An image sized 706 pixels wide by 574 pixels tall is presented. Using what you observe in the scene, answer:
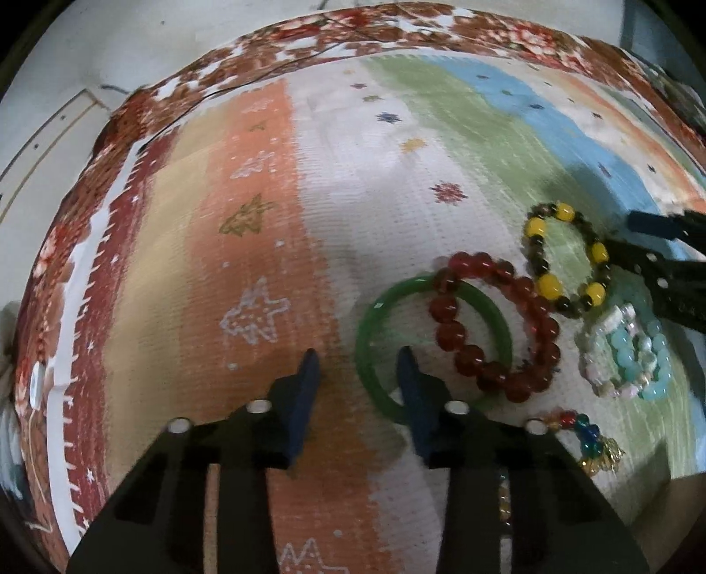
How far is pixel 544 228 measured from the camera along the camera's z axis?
135mm

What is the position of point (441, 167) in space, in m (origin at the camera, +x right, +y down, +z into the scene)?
(0.060, -0.089, 0.173)

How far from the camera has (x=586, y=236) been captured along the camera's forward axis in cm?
13.5

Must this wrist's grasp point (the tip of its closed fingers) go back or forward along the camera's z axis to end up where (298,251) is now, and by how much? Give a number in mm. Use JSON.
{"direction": "forward", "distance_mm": 20}

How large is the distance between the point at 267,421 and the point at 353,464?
0.157 feet

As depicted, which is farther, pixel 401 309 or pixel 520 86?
pixel 520 86

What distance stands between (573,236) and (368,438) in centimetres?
17.4

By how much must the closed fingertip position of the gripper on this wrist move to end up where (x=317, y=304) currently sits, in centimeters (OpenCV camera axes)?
(-2.0, -2.8, 0.3)

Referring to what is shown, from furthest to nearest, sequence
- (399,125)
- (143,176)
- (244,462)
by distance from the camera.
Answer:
1. (143,176)
2. (399,125)
3. (244,462)

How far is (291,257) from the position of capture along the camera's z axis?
5.87 inches

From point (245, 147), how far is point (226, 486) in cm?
26.6

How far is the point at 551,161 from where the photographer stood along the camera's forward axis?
0.560ft

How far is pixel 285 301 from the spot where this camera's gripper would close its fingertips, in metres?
0.048

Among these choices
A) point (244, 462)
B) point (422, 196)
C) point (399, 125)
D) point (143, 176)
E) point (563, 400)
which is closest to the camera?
point (244, 462)

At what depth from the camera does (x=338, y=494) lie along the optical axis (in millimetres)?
89

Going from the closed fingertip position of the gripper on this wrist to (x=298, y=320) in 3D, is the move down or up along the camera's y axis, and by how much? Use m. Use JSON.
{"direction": "up", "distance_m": 0.021}

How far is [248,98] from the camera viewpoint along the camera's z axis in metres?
0.298

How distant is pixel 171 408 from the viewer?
0.114m

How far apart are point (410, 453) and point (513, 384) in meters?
0.051

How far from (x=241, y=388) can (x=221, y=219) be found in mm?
123

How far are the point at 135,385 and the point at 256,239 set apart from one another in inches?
5.01

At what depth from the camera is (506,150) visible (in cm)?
18.0

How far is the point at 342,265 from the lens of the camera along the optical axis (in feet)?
0.468

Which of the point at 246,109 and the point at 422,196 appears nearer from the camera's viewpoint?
the point at 422,196

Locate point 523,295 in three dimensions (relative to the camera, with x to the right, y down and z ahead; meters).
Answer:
(0.086, 0.002, 0.121)

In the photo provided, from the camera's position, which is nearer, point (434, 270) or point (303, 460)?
point (303, 460)

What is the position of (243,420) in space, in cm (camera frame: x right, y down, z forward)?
(-3.5, 3.9, 7.1)
